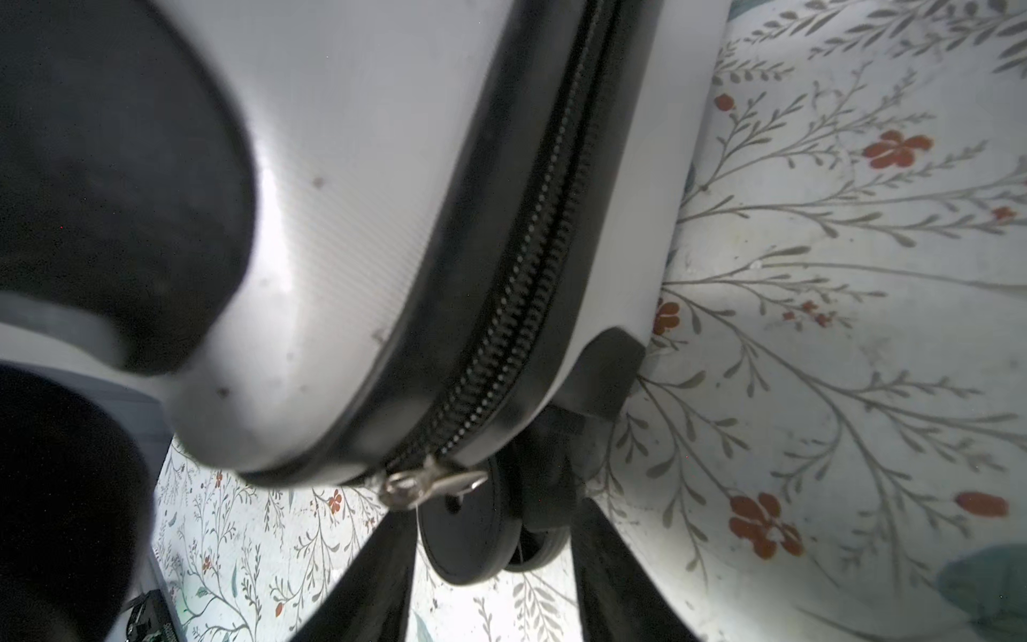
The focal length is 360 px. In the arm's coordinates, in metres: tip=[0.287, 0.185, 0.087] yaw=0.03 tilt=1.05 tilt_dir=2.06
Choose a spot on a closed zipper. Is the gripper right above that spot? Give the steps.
Closed zipper: pixel (534, 289)
Where the gripper would land: (569, 508)
Gap right in the image: about 0.036 m (measured parallel to the ground, though from here the point appears left of the landing spot)
Gap up in the image: about 0.038 m
Image right, in the arm's axes = (cos(yaw), sin(yaw)) = (cos(0.03), sin(0.03)) = (1.000, 0.030)
Image up, in the arm's axes = (-sin(yaw), cos(yaw)) = (-0.030, 1.000)
Move = gap right * image right + gap up * image up = 0.036 * (1.000, 0.030) + 0.038 * (-0.030, 1.000) = (0.035, 0.039) m
Target = tip + move = (0.287, 0.185) + (0.035, 0.039) = (0.322, 0.224) m
Length of the move = sqrt(0.035^2 + 0.039^2) = 0.052 m
Lined up (within 0.02 m)? 0.052 >= 0.02, so no
